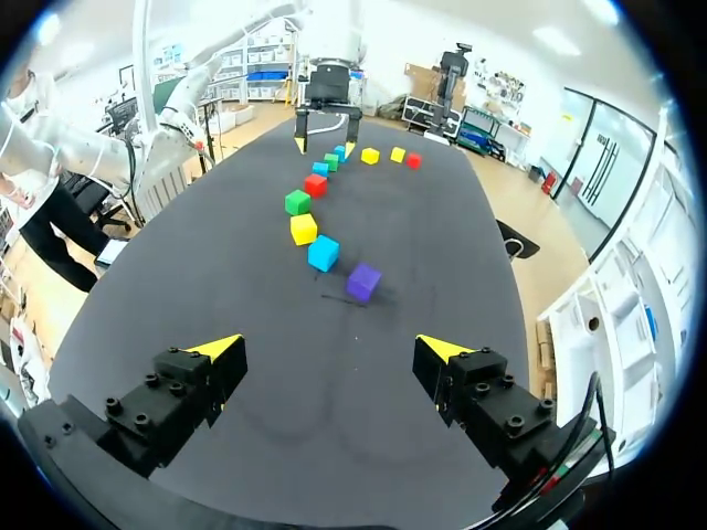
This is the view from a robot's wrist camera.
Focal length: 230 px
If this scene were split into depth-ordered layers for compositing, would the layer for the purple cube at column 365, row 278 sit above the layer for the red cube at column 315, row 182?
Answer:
yes
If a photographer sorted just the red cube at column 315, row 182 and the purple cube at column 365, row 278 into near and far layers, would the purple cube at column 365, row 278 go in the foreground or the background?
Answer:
the foreground
